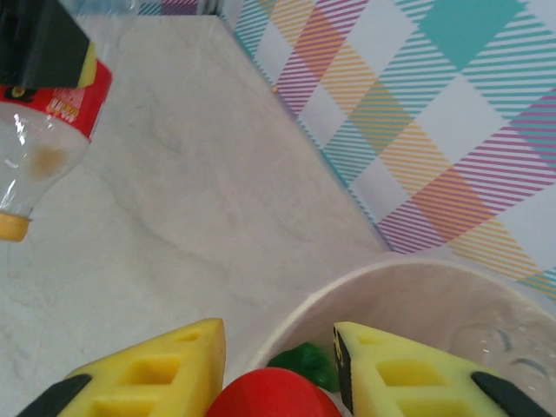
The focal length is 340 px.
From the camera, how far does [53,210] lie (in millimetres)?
412

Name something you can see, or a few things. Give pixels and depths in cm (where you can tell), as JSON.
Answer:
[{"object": "red cap", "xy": [270, 395], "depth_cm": 7.3}, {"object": "green bottle", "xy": [304, 360]}]

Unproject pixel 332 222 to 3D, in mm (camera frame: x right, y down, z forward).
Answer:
(97, 22, 565)

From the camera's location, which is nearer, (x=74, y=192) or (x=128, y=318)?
(x=128, y=318)

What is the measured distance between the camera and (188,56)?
638 millimetres

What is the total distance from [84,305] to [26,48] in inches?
10.64

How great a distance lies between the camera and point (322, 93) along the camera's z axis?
61.8 cm

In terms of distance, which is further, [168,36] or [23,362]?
[168,36]

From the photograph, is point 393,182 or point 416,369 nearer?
point 416,369

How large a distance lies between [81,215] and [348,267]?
382 millimetres

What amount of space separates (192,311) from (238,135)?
1.001 ft

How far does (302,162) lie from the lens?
610 mm

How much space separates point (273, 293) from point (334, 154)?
303 millimetres

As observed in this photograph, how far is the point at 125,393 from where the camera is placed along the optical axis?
5.8 centimetres

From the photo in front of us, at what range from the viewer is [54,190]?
1.389 ft

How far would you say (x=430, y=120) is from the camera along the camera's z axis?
1.582 feet

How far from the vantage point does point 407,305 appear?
20.6 centimetres

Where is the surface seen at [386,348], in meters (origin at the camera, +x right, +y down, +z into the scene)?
(0.024, 0.030, 0.073)
